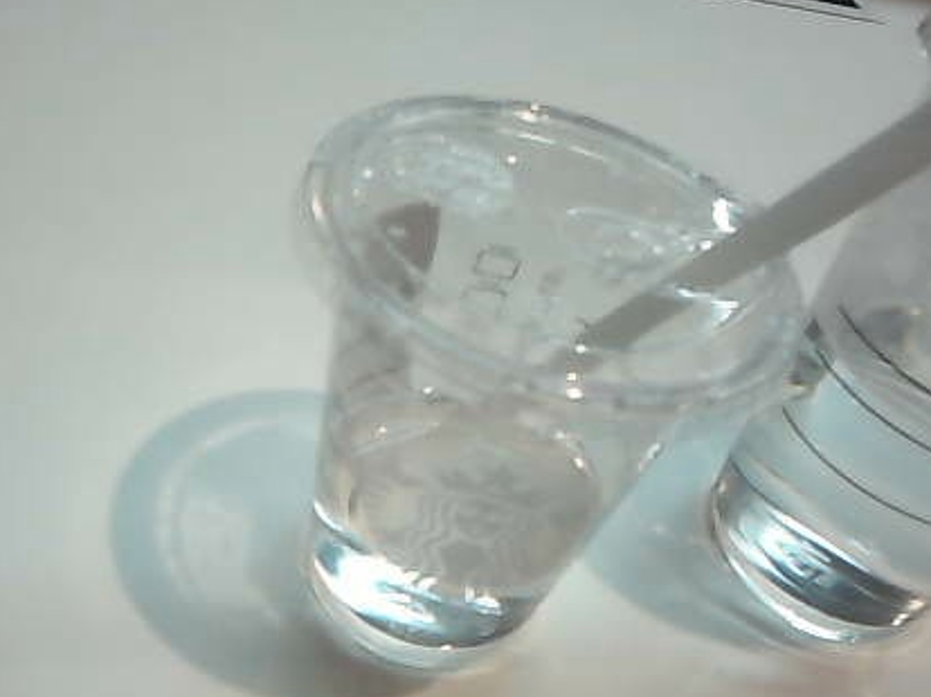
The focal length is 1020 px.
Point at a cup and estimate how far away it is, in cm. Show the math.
Location: (509, 331)
Opposite edges: (545, 105), (557, 575)
Span in the image = sqrt((557 - 545)^2 + (575 - 105)^2) = 470 px
True span ≈ 10.0 cm
Distance = focal length * true span / span in the image = 1020 * 10.0 / 470 = 21.7 cm
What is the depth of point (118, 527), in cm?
25.6
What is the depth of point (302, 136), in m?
0.410
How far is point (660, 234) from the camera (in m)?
0.205
